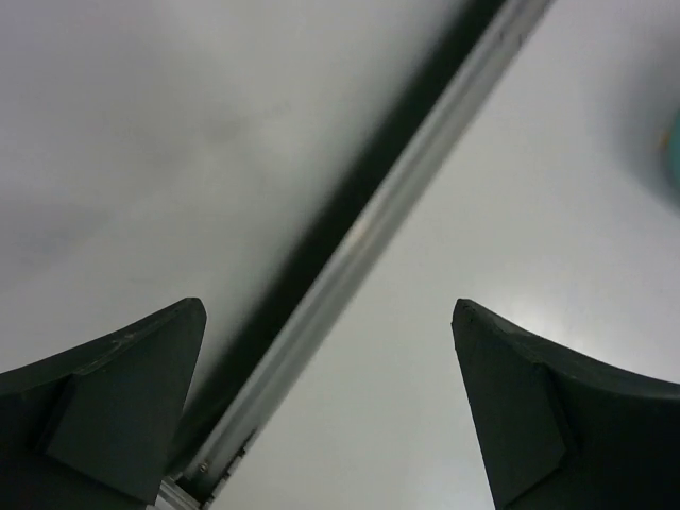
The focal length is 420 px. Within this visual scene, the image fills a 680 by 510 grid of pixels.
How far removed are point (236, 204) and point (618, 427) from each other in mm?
309

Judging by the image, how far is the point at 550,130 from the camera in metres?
0.376

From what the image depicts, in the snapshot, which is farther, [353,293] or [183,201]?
[353,293]

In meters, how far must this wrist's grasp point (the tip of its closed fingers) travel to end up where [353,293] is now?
0.250

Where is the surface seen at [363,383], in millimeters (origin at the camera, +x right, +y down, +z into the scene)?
(20, 116, 393)

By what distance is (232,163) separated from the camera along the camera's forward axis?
310 mm

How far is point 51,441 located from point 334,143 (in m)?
0.334

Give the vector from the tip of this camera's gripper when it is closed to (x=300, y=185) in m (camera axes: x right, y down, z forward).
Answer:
(-0.032, -0.084, 0.222)

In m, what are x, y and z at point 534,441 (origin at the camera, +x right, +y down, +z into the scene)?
(0.041, 0.038, 0.087)

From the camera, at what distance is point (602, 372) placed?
0.264 feet

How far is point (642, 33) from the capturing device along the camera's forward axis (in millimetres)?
367

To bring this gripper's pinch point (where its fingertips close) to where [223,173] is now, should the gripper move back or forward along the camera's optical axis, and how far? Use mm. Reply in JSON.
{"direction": "forward", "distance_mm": 160}

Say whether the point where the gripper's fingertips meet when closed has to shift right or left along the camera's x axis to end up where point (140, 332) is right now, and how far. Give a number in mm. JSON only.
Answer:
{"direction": "left", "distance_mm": 48}

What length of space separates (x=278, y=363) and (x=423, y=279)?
16.7 cm

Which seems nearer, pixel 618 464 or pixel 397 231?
pixel 618 464

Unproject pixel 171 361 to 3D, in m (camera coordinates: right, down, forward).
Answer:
(-0.051, 0.030, 0.122)

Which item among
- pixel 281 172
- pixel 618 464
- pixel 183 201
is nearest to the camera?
pixel 618 464

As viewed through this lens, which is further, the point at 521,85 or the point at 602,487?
the point at 521,85

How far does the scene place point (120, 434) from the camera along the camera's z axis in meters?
0.095

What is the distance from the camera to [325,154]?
1.232 feet

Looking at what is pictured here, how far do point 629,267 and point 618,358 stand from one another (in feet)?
0.269

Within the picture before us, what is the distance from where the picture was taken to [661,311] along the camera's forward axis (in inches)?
14.29

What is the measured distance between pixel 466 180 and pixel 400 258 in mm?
96

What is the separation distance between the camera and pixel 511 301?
379 millimetres

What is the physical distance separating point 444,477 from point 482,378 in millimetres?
316

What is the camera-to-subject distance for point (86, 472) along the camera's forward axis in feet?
0.271

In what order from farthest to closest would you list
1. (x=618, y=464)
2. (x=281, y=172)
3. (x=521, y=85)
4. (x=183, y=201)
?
(x=521, y=85), (x=281, y=172), (x=183, y=201), (x=618, y=464)
